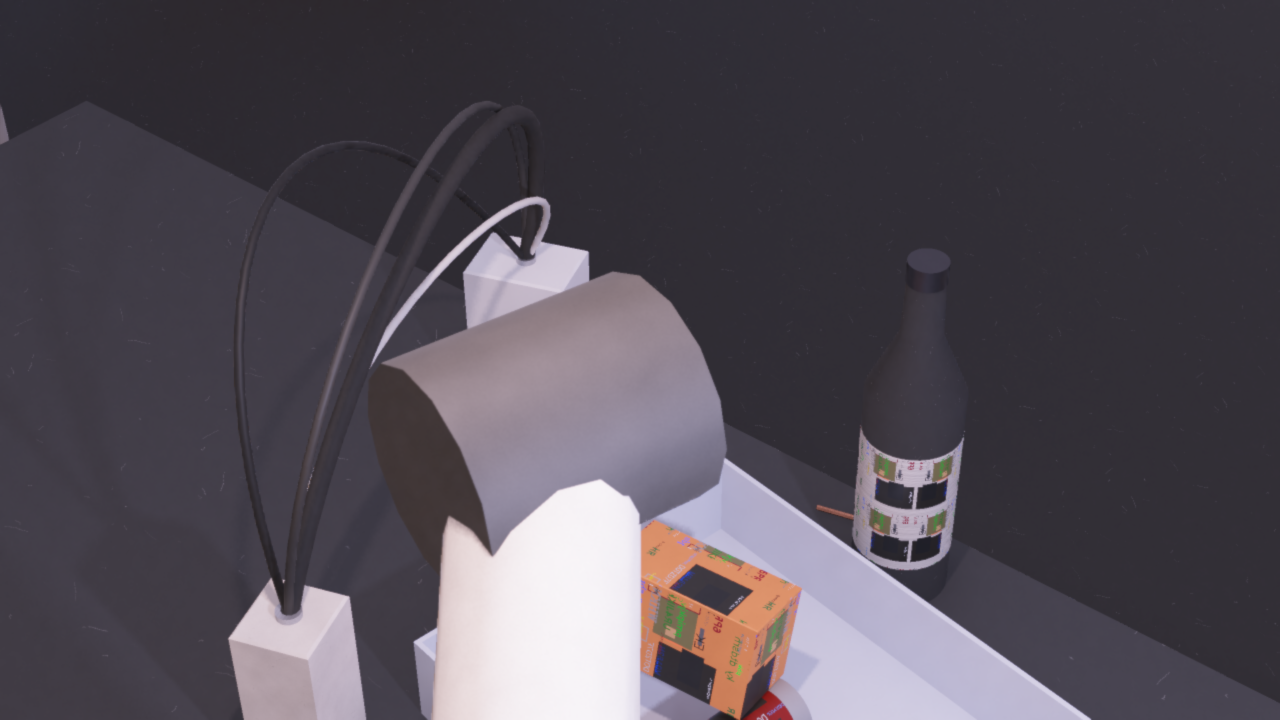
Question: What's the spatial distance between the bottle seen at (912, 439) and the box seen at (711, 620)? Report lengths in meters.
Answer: 0.21 m

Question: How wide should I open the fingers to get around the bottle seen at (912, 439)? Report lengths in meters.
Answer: 0.07 m

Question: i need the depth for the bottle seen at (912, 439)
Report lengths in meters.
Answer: 1.45 m

